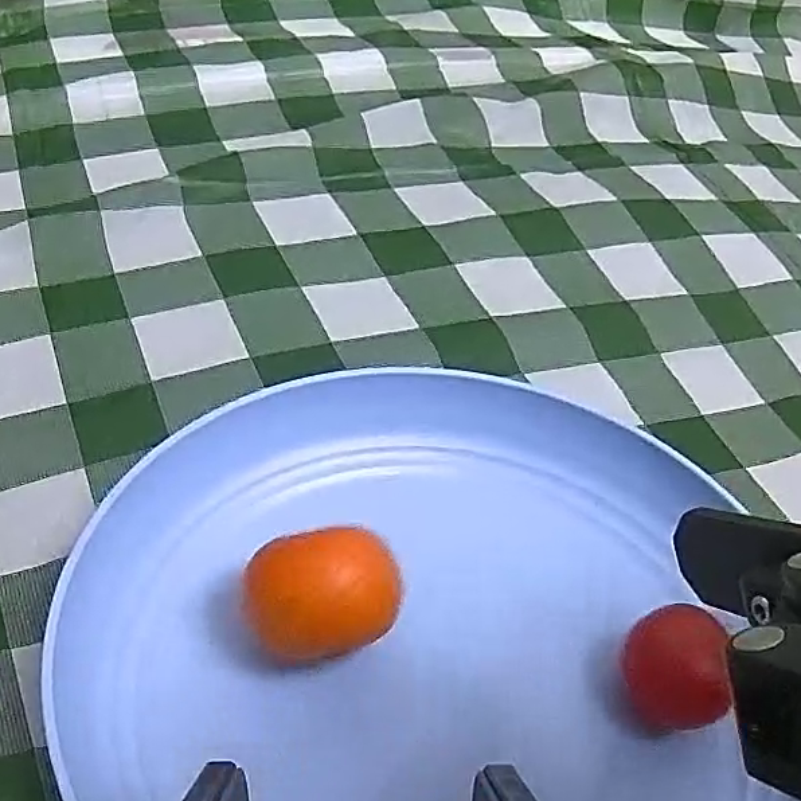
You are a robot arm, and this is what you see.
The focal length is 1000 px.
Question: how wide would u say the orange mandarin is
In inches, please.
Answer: 1.5 inches

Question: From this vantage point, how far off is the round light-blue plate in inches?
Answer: 11.4 inches

